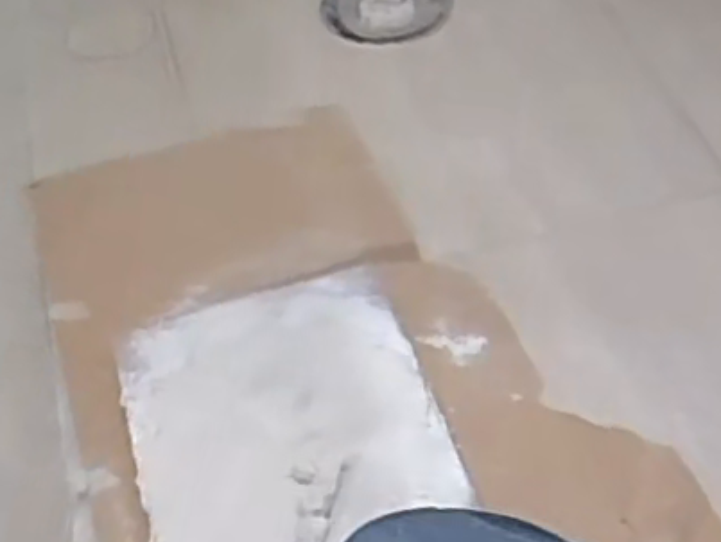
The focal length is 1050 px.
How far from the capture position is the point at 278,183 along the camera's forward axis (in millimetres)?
1261

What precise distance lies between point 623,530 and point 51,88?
97.0 centimetres

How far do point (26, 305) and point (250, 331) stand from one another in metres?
0.251

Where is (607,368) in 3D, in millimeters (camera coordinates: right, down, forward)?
(250, 99, 1045)

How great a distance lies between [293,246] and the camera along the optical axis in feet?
3.763

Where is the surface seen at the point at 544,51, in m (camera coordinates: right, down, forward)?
(0.238, -0.283, 1.362)

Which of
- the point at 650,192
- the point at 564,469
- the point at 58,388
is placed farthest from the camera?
the point at 650,192

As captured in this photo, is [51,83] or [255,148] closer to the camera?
[255,148]

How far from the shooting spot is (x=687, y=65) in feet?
4.349

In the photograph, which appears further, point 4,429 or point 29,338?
point 29,338

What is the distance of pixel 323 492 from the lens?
3.072ft

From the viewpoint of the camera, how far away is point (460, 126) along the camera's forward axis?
1.336m

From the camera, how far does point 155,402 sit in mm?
1043

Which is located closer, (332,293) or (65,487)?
(65,487)

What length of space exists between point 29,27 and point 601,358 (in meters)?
0.965

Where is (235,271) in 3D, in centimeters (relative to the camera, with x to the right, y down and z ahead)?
(-13.3, 0.2, 114.2)

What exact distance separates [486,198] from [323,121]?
0.215 meters

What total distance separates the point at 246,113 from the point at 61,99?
9.61 inches

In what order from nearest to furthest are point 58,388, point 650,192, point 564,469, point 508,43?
1. point 564,469
2. point 58,388
3. point 650,192
4. point 508,43

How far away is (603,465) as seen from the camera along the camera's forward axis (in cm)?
96.4

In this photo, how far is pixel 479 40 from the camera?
4.653ft

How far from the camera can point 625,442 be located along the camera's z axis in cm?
97.9

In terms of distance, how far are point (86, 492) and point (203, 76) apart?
65.1 centimetres
